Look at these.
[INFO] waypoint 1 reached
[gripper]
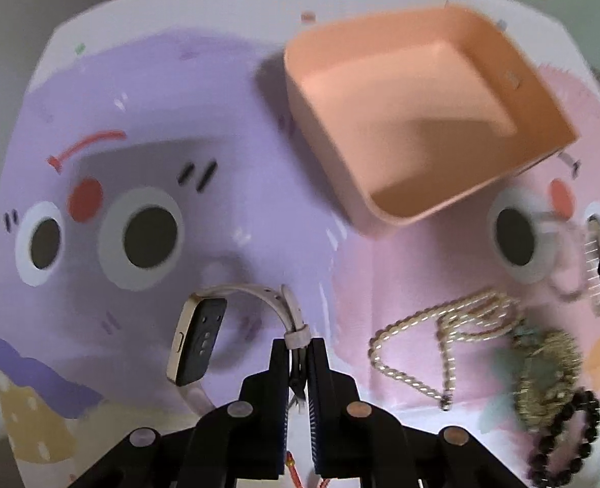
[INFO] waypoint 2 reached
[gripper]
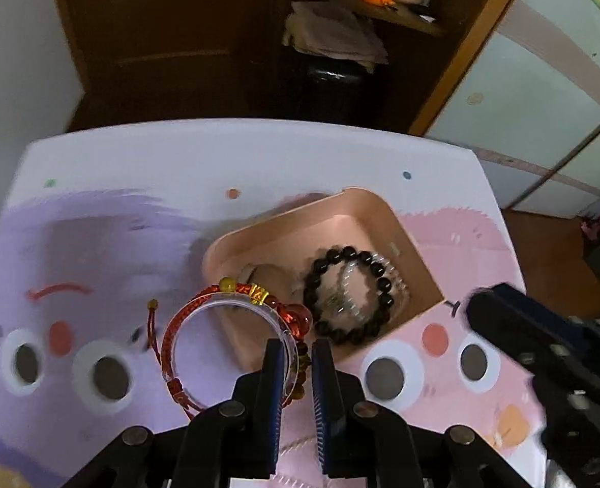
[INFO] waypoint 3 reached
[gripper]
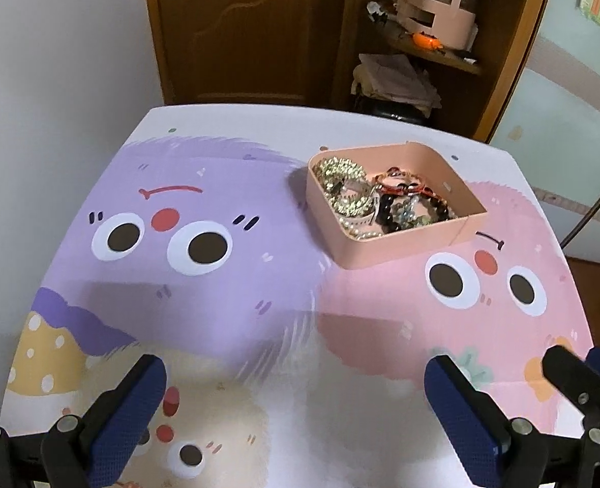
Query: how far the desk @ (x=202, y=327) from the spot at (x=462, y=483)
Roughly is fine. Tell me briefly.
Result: approx 26 cm
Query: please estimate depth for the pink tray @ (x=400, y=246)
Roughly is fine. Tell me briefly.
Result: Somewhere near 29 cm.
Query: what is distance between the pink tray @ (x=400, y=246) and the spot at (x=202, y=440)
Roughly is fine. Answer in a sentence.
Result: I get 24 cm.
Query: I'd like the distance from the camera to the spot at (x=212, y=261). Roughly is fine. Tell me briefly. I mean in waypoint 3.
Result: 29 cm, roughly.
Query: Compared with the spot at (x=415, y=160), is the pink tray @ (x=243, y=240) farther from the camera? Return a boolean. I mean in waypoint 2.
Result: false
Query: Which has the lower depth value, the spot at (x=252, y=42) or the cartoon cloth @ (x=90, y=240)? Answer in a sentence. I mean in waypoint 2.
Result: The cartoon cloth @ (x=90, y=240) is closer to the camera.
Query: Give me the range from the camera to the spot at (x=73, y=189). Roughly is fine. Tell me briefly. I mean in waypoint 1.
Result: About 18 cm from the camera.
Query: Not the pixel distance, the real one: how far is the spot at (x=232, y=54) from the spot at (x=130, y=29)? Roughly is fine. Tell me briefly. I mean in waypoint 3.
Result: Approximately 49 cm.
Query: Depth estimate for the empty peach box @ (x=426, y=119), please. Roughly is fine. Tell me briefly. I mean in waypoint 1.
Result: Roughly 18 cm from the viewpoint.
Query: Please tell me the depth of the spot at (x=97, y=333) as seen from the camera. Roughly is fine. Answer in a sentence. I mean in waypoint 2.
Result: That's 24 cm.
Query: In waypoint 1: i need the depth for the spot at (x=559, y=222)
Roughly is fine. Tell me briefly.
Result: Somewhere near 18 cm.
